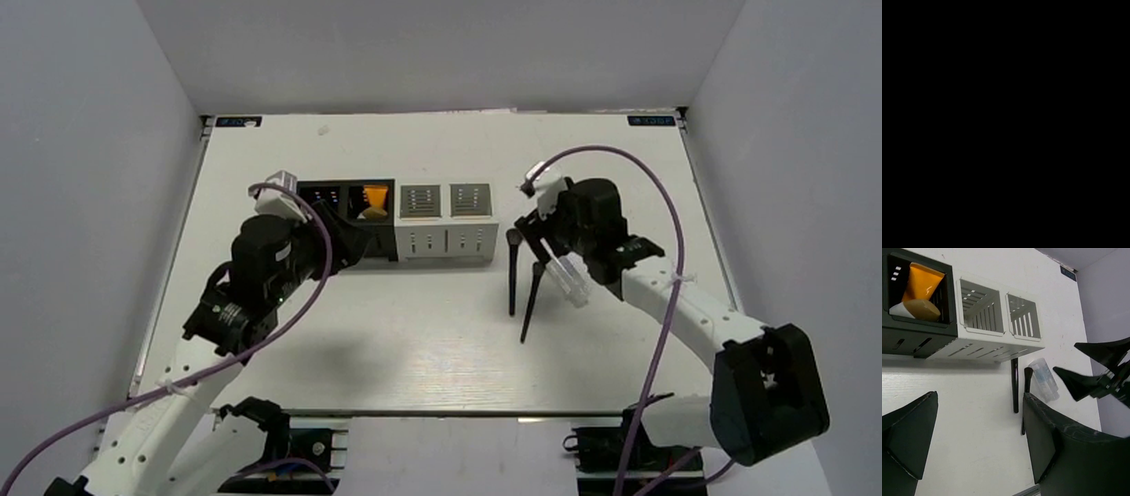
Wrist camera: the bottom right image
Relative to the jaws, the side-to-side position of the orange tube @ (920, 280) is 83 mm left.
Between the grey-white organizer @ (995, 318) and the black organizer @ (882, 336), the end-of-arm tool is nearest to the black organizer.
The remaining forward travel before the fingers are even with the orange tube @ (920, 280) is 182 mm.
